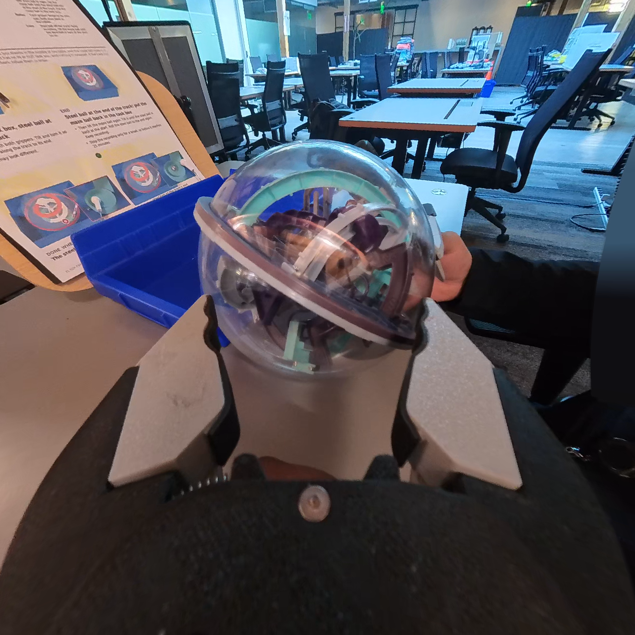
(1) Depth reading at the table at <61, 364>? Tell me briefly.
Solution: About 30 cm from the camera.
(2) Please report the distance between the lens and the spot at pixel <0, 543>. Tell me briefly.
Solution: About 19 cm.
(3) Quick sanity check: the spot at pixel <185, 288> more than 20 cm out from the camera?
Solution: yep
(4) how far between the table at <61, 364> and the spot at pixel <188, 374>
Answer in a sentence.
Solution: They're about 34 cm apart.
